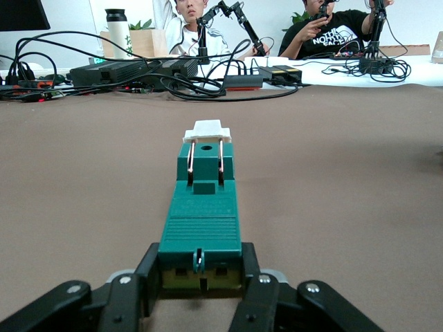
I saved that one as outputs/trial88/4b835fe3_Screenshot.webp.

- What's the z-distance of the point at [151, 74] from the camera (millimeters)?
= 564
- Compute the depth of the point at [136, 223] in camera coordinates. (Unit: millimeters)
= 206
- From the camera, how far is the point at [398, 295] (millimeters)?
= 143
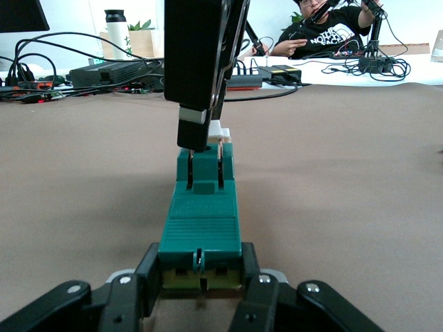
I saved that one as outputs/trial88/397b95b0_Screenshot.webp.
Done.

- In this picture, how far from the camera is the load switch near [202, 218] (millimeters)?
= 156
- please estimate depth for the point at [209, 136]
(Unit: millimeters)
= 214
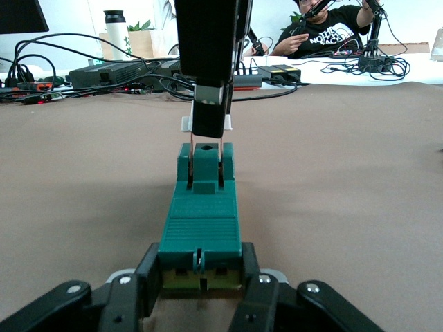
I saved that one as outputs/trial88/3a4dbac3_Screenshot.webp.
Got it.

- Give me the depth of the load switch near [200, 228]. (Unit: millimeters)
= 149
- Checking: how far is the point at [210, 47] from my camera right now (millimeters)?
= 139
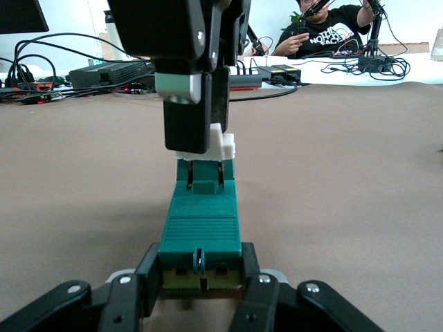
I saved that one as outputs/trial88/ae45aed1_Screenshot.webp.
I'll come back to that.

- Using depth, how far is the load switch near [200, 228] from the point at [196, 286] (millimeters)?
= 30
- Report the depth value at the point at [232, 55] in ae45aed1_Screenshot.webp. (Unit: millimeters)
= 176
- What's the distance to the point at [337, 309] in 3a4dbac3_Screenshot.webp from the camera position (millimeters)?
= 96
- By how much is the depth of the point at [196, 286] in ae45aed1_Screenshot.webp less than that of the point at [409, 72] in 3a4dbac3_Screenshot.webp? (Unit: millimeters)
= 601
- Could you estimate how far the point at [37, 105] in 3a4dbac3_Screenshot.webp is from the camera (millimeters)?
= 585
